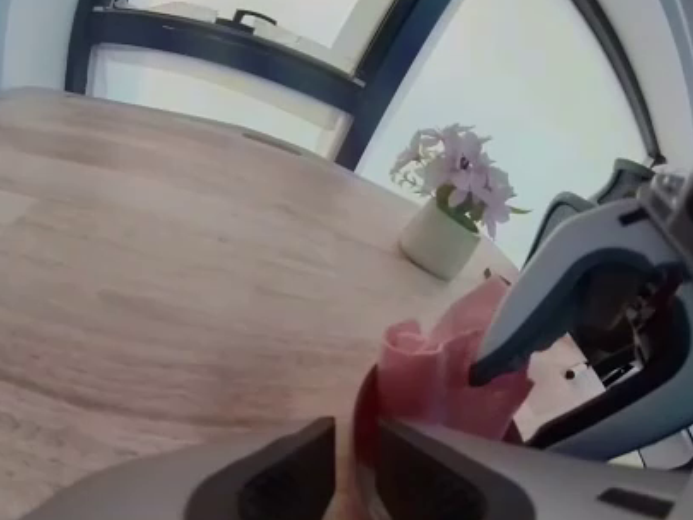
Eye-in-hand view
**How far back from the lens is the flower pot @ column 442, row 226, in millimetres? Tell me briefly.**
Looks like 323 millimetres.

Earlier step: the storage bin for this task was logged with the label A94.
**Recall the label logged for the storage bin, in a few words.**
Label A94

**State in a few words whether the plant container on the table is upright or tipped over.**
It is upright.

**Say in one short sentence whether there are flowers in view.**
Yes, there are flowers in view.

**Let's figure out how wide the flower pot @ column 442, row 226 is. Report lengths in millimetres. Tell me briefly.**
101 millimetres wide.

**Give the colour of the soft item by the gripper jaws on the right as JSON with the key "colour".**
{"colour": "pink"}

